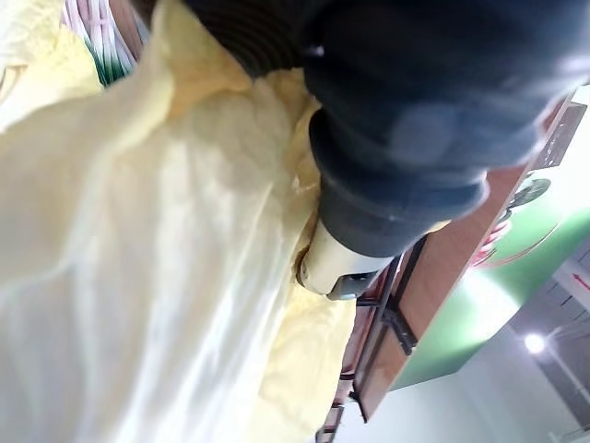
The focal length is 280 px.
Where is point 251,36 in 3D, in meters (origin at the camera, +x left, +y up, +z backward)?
(0.019, 0.073, -0.106)

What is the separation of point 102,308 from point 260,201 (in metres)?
0.071

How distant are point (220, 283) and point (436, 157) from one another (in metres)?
0.089

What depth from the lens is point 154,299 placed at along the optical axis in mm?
105

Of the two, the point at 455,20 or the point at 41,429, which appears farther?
the point at 41,429

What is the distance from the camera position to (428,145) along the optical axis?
0.228ft

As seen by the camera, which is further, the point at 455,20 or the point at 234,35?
the point at 234,35

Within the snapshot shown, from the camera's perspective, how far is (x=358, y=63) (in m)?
0.061

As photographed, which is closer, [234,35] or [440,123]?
[440,123]

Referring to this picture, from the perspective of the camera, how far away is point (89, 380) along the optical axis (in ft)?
0.321

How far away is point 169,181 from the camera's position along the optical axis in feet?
0.348

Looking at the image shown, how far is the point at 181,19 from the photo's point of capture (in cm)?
9.7

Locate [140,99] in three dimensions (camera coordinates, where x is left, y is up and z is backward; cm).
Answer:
(5.8, 4.6, -10.0)

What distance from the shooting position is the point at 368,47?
5.8cm

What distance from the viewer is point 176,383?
10.7cm

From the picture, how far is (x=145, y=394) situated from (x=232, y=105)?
0.116 metres

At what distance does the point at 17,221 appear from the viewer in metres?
0.100

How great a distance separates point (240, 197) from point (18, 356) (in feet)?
0.312

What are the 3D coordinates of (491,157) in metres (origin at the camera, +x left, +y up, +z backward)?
(-0.050, 0.019, -0.074)

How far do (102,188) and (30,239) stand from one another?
0.030 meters

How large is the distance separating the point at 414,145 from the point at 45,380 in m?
0.142
